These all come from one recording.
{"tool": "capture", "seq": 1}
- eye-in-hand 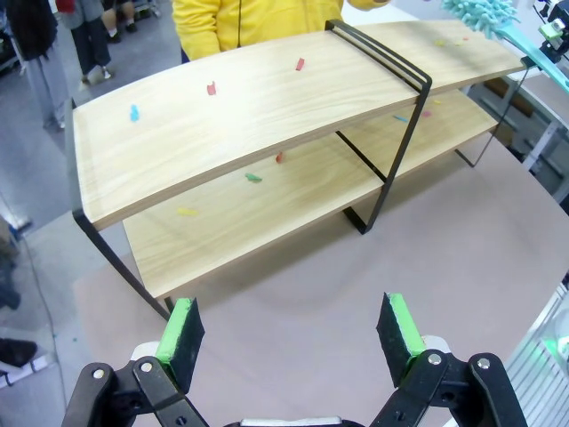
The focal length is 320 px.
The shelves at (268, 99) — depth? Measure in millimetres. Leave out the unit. 352
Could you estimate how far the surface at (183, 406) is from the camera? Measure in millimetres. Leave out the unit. 72
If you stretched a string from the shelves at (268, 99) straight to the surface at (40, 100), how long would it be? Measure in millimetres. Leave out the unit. 2225
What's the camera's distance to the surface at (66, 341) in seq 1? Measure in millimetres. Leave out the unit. 1127
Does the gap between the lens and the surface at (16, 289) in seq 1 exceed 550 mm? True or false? True
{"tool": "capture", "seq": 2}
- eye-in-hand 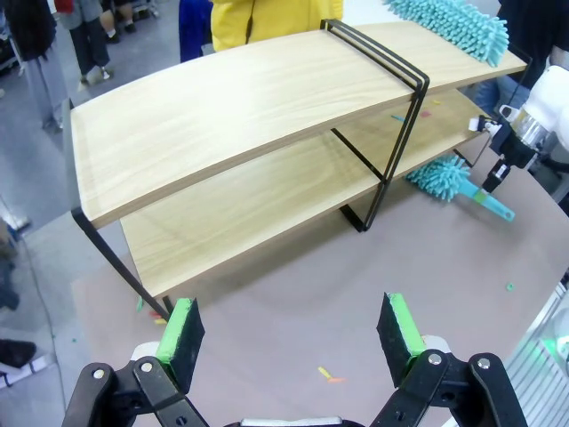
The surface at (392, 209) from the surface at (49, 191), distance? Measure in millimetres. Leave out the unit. 1893
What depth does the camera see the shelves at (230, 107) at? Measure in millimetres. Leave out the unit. 341
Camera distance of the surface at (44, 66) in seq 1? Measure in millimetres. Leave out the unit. 1490
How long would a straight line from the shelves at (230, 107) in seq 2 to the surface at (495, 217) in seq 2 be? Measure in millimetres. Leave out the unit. 691
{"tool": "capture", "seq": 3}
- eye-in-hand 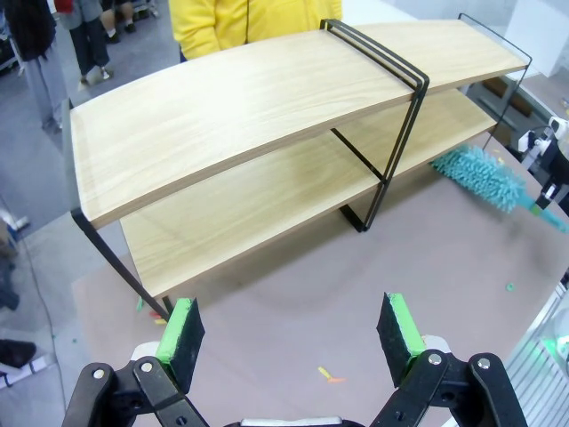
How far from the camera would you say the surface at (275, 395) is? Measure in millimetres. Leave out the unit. 477
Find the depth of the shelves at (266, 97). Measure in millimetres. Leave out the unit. 353
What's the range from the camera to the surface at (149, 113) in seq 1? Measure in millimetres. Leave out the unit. 339
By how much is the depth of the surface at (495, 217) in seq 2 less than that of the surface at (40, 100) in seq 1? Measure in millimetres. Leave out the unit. 976
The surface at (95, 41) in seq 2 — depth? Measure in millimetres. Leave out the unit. 1910
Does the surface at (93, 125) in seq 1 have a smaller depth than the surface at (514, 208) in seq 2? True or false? True
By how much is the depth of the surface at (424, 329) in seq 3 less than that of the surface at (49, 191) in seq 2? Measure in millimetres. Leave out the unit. 1043
